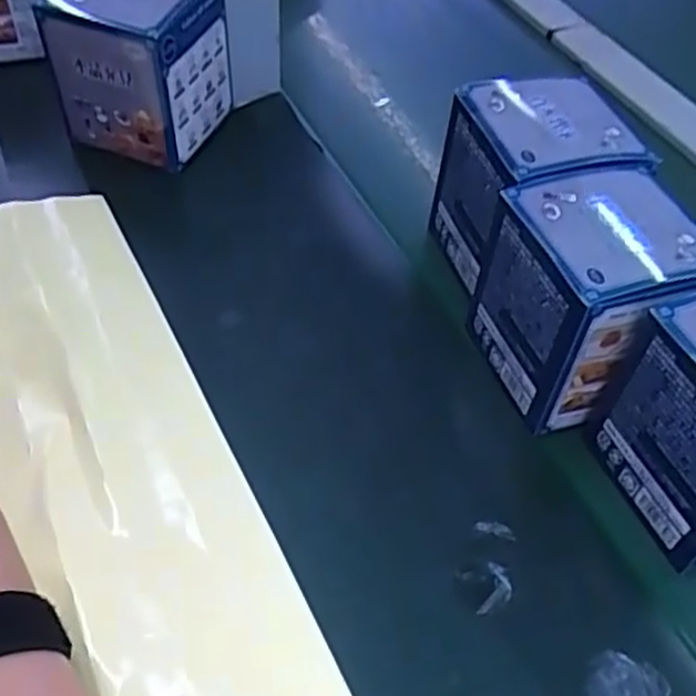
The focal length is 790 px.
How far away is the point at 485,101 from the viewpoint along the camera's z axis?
422 millimetres

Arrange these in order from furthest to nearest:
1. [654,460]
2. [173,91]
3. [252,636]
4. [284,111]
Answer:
[284,111] → [173,91] → [654,460] → [252,636]

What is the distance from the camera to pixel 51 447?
355mm

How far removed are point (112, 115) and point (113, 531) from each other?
0.907 ft

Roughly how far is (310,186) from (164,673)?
31.8cm

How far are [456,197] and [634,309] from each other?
0.467 ft

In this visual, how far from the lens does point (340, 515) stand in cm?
36.8

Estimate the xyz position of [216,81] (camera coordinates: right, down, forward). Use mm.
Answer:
(-84, -170, 516)

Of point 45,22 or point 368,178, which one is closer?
point 45,22

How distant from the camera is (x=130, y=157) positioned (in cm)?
52.4

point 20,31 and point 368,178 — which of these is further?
point 368,178

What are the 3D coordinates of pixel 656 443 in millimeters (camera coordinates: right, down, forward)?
(134, 42, 341)

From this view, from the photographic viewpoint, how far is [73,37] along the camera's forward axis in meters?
0.44

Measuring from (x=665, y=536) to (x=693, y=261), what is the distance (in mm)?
123

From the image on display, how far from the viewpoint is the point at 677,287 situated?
332 millimetres

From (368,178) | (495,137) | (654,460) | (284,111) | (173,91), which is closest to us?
(654,460)

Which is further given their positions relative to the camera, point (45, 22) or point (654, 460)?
point (45, 22)

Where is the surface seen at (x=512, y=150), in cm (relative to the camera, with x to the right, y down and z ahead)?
(8.1, -9.7, 39.7)

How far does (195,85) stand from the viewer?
496 millimetres

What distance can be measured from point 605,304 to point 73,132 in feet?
1.14

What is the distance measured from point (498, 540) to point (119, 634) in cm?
16.5

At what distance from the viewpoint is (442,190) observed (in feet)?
1.52

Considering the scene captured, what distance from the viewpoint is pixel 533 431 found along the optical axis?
391 millimetres
